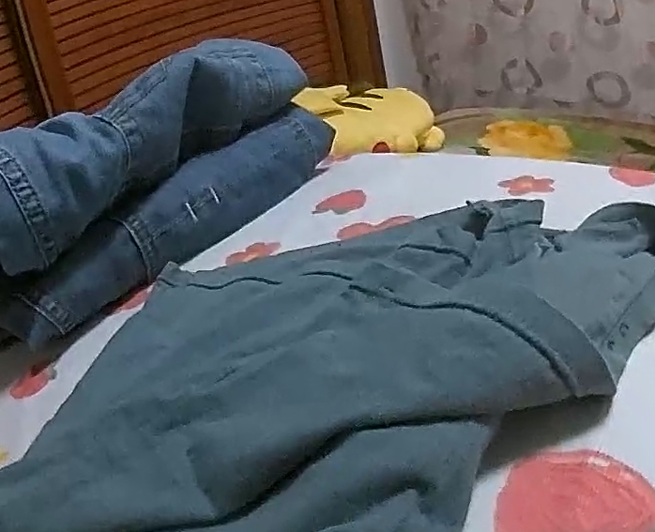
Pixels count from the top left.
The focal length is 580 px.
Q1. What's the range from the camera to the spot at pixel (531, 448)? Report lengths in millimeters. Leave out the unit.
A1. 168

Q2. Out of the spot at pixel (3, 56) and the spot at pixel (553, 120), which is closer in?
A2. spot at pixel (3, 56)

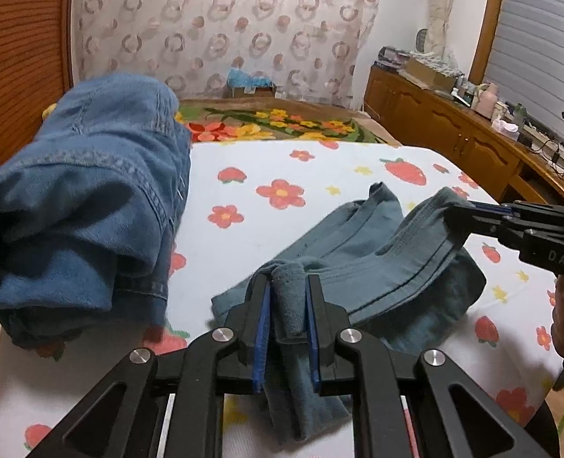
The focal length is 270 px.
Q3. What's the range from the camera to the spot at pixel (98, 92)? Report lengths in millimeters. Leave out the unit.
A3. 187

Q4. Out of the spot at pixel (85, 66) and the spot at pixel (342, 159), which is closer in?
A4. spot at pixel (342, 159)

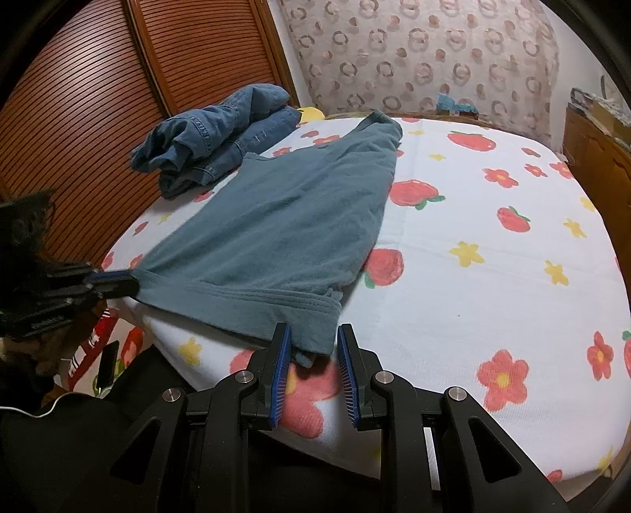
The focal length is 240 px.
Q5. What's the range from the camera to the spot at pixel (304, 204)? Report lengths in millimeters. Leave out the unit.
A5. 232

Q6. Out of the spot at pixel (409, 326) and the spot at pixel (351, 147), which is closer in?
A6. spot at pixel (409, 326)

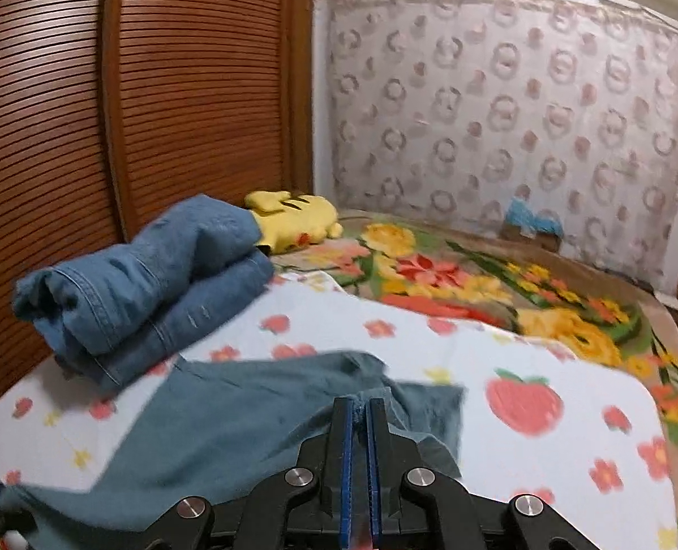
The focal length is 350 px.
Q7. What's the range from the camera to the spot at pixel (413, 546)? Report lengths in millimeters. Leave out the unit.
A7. 61

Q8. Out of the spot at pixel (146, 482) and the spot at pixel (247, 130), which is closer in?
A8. spot at pixel (146, 482)

